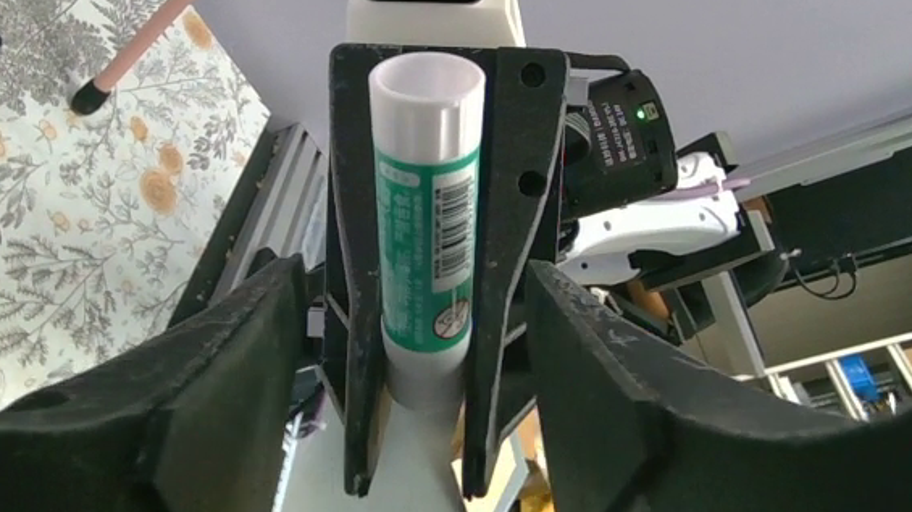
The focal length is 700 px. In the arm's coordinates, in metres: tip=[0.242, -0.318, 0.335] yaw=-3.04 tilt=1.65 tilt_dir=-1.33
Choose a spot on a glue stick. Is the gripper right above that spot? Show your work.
Glue stick: at (425, 83)
Spot straight below the gripper: (411, 273)
Gap right in the image ~ -0.039 m (as if seen from straight overhead; perspective puts the point's pixel right of the landing spot)
Gap up in the image ~ 0.000 m
Image right, in the arm's axes = (cos(yaw), sin(yaw)) = (cos(-3.04), sin(-3.04)) = (-0.995, -0.101)
Image up, in the arm's axes = (-sin(yaw), cos(yaw)) = (0.101, -0.995)
Move = gap right * image right + gap up * image up = -0.039 * (-0.995, -0.101) + 0.000 * (0.101, -0.995) = (0.039, 0.004) m
New position = tip + move = (0.242, -0.318) + (0.039, 0.004) = (0.281, -0.314) m
Length of the move = sqrt(0.039**2 + 0.004**2) = 0.039 m
Lined up (within 0.02 m)? 0.039 >= 0.02, so no
